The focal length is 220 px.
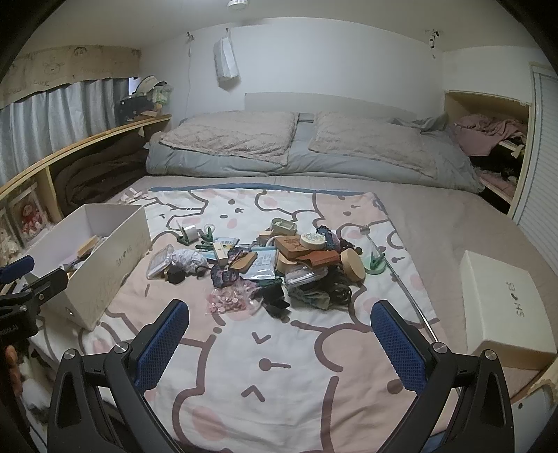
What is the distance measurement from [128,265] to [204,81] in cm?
130.8

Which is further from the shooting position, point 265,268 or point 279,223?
point 279,223

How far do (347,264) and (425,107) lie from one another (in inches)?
57.18

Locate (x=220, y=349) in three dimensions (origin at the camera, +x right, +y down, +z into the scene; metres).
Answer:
(-0.088, 0.158, 0.276)

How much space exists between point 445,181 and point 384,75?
0.781m

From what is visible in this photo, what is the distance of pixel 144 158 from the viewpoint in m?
0.912

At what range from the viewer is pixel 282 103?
3.778 feet

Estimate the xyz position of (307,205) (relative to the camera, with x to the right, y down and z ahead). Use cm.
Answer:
(8.3, -10.9, 66.7)

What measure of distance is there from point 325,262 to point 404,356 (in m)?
0.257

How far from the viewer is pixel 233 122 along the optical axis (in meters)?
1.042

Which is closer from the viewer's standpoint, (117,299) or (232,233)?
(117,299)

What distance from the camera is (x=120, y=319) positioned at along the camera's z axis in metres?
0.296

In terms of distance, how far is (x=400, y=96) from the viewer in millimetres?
1024

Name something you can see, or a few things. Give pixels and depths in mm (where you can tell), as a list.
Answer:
- brown wooden block (289, 246): 425 mm
- closed white shoebox (502, 307)
- green clip (375, 261): 413 mm
- round wooden disc (353, 267): 385 mm

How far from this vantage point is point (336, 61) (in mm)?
954

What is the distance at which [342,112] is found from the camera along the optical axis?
1.138m

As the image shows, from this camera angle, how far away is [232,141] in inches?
38.09

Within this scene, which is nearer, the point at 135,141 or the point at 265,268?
the point at 265,268
